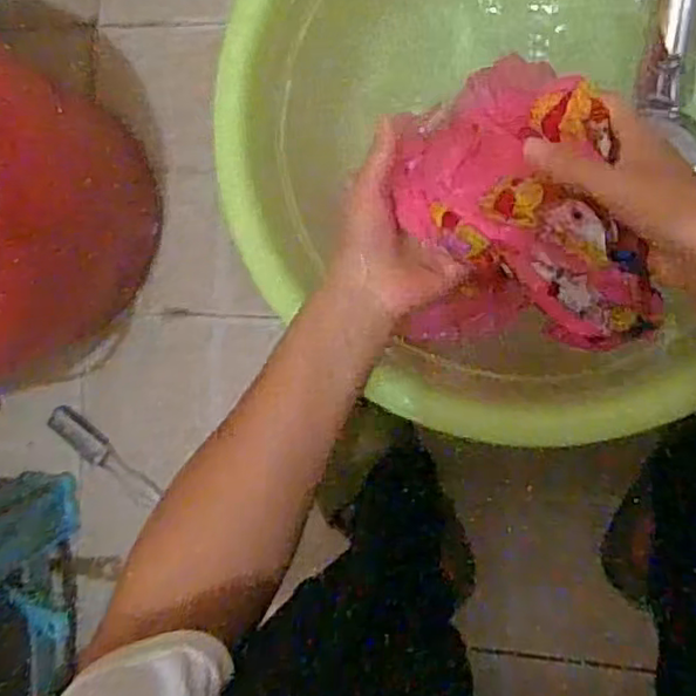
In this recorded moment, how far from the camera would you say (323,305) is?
476 millimetres

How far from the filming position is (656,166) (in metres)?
0.403

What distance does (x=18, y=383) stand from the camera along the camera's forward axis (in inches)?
32.85

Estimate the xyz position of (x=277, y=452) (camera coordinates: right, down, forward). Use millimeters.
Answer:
(-40, 58, 462)

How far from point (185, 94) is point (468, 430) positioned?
0.438 metres

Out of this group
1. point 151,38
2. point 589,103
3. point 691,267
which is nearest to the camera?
point 691,267

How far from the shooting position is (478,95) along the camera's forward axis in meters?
0.525

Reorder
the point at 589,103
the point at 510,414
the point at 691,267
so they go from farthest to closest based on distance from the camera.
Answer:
the point at 510,414 → the point at 589,103 → the point at 691,267

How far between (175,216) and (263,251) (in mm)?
237

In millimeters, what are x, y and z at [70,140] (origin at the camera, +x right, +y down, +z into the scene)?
(-295, -227, 783)

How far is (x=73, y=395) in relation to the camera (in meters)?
0.834

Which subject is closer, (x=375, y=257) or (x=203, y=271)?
(x=375, y=257)

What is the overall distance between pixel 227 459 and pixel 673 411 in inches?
11.76

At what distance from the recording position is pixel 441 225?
46.9 cm

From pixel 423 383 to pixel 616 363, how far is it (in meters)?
0.139

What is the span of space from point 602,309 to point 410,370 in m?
0.162

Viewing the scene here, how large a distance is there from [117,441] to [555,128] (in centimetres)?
56.0

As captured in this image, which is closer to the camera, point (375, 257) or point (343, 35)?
point (375, 257)

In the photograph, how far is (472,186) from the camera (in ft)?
1.509

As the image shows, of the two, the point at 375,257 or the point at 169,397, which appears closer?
the point at 375,257

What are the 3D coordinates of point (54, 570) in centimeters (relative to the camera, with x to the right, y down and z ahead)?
(-29.3, 21.4, 81.6)

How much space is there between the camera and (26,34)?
72.1cm

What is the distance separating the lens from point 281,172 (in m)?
0.579
